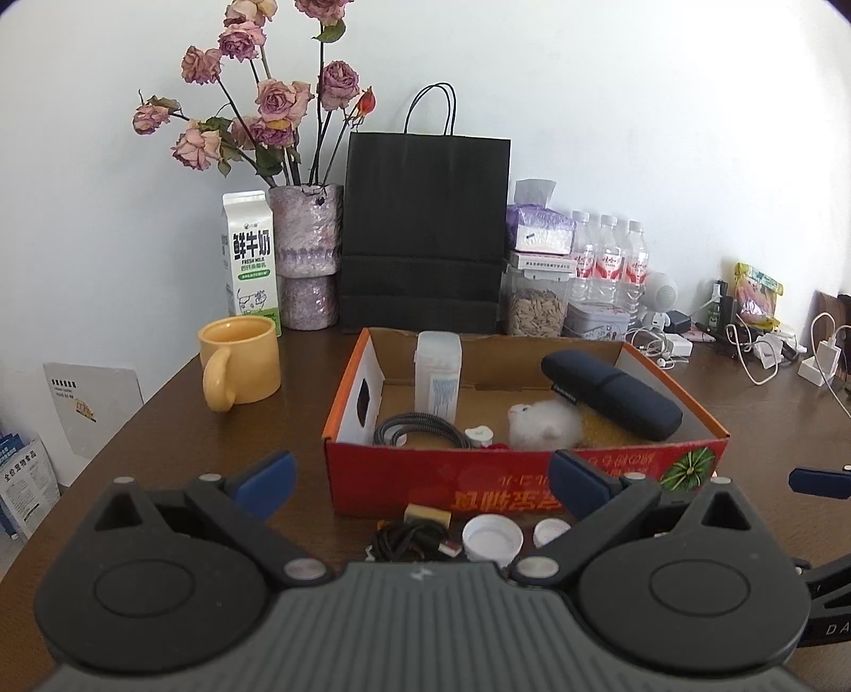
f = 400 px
To slide the yellow mug away from the centre of the photo, which side of it should you push on, right or left?
Answer:
right
If a grasp were aimed at the exact centre of this view, on which side of the yellow mug would the gripper close, left or right?
Answer:
right
